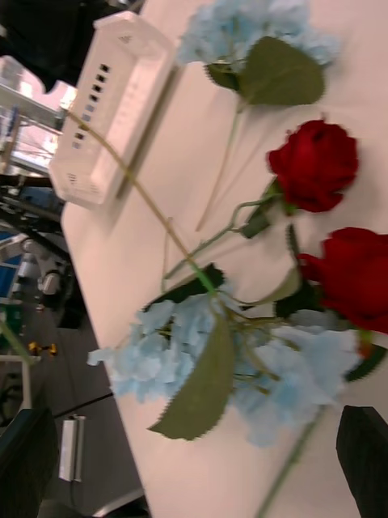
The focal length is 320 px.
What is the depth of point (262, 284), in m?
0.35
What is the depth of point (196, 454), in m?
0.37
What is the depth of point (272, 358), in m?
0.21
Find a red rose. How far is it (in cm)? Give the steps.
Location: (313, 166)
Opposite edges: (284, 194), (350, 138)
Span in the image = sqrt((350 - 284)^2 + (194 - 138)^2) = 87 px
Physical span: about 7.4 cm
Depth = focal length * physical span / span in the image = 320 * 7.4 / 87 = 27.2 cm
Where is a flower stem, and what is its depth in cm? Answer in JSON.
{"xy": [238, 108], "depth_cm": 44.5}
